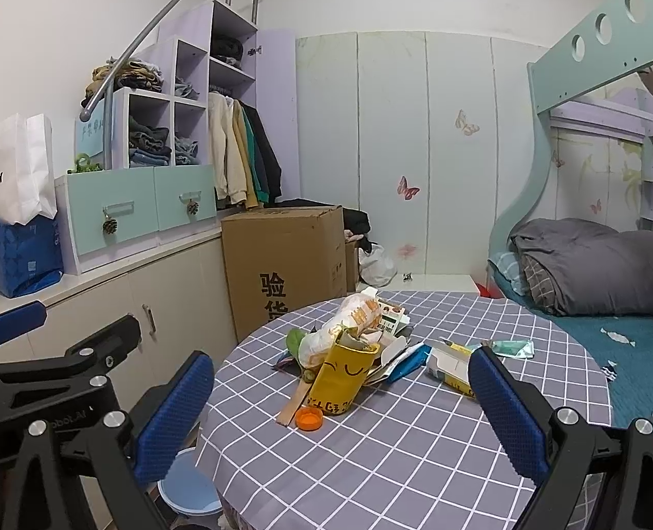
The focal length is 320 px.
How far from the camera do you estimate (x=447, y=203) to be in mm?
1676

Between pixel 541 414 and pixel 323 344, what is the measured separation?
0.308m

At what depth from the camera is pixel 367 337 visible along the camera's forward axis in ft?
1.268

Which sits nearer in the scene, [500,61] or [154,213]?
[154,213]

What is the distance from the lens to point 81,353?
0.099m

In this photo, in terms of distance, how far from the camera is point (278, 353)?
47.4cm

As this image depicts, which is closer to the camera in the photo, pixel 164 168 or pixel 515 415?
pixel 515 415

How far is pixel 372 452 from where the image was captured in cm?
27.2

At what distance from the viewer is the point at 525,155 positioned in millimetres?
1466

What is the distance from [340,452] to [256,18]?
89.37 inches

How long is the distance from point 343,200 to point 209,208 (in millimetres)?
801

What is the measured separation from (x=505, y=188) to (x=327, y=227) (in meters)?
1.113

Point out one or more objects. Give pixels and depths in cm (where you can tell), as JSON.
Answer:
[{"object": "wooden stick", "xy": [295, 403], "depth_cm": 34.8}, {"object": "blue bin", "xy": [188, 485], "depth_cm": 73.0}, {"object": "yellow carton", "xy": [340, 382], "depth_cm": 31.8}, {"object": "white box", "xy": [453, 364], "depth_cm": 35.3}, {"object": "grey checked cloth", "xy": [391, 485], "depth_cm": 22.8}, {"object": "crumpled white bag", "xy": [317, 349]}]

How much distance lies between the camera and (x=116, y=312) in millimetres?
766

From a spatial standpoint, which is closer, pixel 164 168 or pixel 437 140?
pixel 164 168

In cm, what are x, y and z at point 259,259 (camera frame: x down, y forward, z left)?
(-2.1, 124.4, 26.6)

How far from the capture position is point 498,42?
1.312 m

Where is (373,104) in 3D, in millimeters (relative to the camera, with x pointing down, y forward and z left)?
(-914, 1625, -261)
